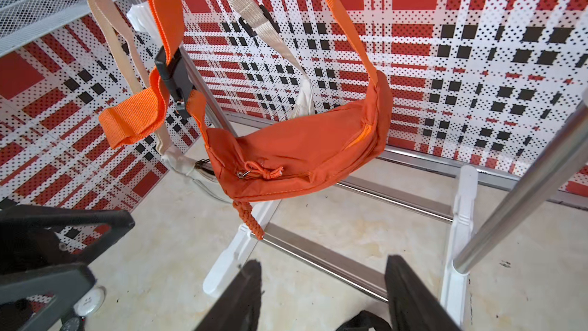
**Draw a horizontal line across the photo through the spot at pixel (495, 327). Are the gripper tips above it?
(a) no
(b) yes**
b

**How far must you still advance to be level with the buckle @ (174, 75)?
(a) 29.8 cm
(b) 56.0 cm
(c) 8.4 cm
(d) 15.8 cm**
d

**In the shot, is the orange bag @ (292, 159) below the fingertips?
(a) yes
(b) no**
b

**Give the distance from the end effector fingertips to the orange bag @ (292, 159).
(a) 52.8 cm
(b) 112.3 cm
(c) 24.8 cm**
c

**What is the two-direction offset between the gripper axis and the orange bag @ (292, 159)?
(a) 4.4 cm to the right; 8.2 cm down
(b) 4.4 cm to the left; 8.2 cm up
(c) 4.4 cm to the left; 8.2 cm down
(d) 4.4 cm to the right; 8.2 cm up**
c

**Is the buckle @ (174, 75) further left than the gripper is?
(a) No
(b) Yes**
b

